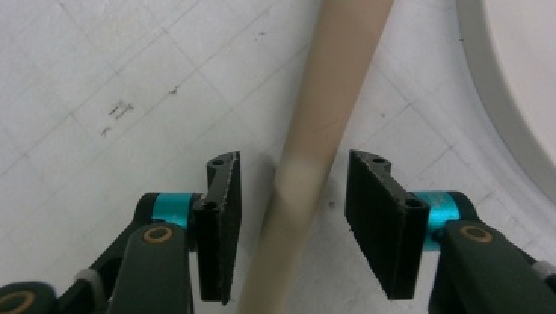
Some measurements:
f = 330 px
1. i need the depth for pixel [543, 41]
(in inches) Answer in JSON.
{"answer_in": 4.0}
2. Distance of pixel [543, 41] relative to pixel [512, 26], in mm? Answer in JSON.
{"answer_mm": 9}
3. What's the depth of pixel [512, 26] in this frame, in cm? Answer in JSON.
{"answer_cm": 10.3}
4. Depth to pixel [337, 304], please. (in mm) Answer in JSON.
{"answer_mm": 107}
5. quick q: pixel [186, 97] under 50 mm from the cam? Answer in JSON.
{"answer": false}
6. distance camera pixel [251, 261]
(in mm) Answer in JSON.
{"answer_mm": 102}
